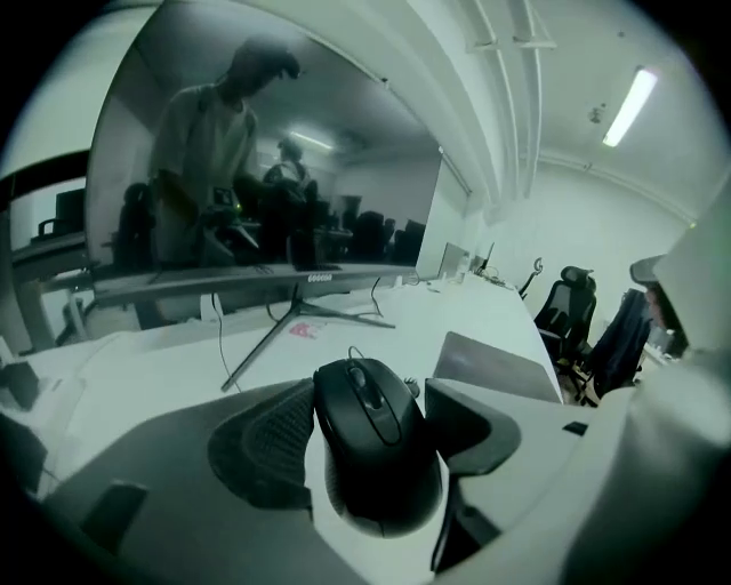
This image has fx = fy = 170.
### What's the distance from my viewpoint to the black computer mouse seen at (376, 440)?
The range from the camera to the black computer mouse seen at (376, 440) is 8 cm.

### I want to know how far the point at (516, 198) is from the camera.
The range from the camera to the point at (516, 198) is 201 cm.

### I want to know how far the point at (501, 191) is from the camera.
In camera coordinates, the point at (501, 191) has a depth of 205 cm.

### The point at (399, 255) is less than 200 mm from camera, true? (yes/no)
No.

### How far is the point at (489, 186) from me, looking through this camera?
Looking through the camera, the point at (489, 186) is about 181 cm away.

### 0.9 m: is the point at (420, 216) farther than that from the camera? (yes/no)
No.

